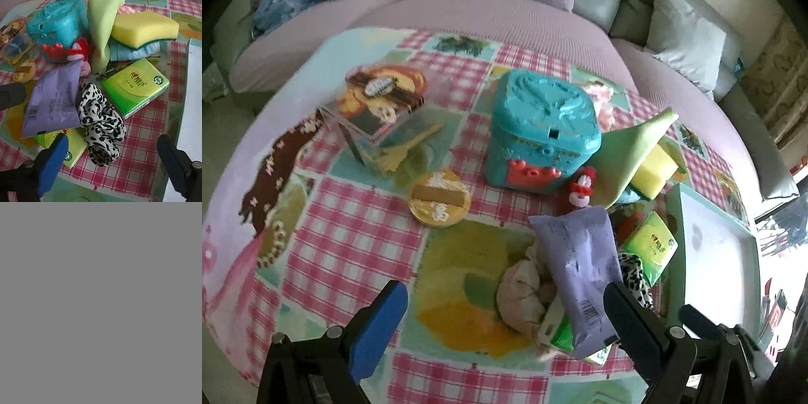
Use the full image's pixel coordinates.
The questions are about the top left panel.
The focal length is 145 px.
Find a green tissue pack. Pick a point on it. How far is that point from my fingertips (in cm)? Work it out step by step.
Where the fingertips would meet: at (112, 136), depth ≈ 12.9 cm
Green tissue pack: at (136, 87), depth ≈ 15.3 cm
Ahead = object depth - fingertip depth = 15.3 - 12.9 = 2.4 cm
Right of the fingertips ≈ 2.5 cm
Down from the fingertips ≈ -4.6 cm
Straight-line distance = √(ahead² + right² + down²) = √(2.4² + 2.5² + (-4.6)²) = 5.8 cm
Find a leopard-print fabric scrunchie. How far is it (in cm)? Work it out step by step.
Position in the image: (102, 121)
Opposite edges: (89, 82), (113, 161)
Span in pixels = √((113 - 89)² + (161 - 82)²) = 83 px
Real span ≈ 7.9 cm
Distance = focal length · real span / span in pixels = 145 · 7.9 / 83 = 13.8 cm
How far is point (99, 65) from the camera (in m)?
0.199
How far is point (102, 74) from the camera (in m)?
0.213
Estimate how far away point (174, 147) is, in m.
0.088
